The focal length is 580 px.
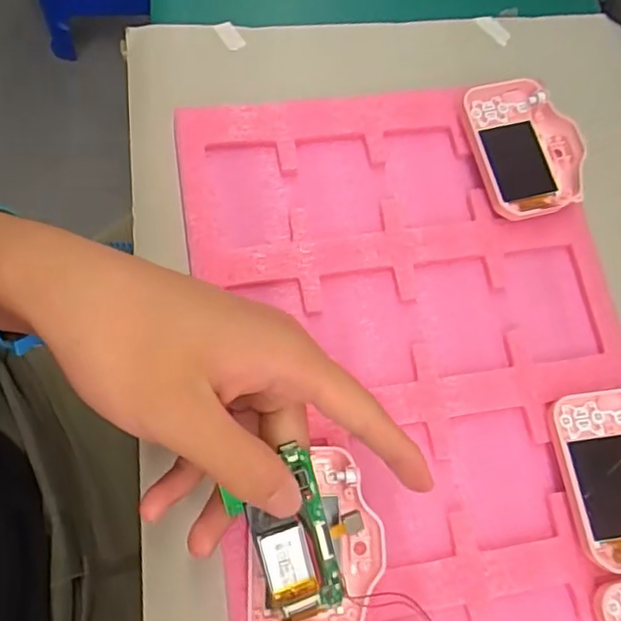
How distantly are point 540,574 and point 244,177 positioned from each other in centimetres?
25.9

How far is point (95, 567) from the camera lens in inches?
16.42

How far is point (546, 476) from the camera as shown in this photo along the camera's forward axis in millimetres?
298

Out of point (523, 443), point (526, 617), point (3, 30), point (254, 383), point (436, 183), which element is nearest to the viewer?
point (254, 383)

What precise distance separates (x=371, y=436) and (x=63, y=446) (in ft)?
1.01

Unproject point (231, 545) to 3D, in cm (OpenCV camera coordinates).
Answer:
(-3.7, 11.1, 27.3)

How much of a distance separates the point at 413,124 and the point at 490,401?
17.0 centimetres

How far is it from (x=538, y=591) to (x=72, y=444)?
348mm

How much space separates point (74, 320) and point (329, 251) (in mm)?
154

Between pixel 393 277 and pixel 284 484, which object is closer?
pixel 284 484

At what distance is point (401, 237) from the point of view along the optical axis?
12.89 inches

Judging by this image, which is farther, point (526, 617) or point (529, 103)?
point (529, 103)

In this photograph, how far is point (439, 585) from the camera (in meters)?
0.28

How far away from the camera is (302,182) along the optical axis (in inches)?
13.20

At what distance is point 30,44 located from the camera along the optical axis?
3.986 ft

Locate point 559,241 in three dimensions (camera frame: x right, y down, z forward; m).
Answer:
(0.144, -0.040, 0.333)

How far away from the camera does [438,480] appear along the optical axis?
0.957 ft

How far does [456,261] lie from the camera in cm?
32.8

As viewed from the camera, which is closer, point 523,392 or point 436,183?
point 523,392

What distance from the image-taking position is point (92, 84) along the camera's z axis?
120.3cm

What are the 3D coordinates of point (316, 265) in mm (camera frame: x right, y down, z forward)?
(3, -25, 317)

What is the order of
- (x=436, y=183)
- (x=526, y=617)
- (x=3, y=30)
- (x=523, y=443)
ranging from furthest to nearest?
1. (x=3, y=30)
2. (x=436, y=183)
3. (x=523, y=443)
4. (x=526, y=617)

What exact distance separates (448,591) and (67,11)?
1237 millimetres
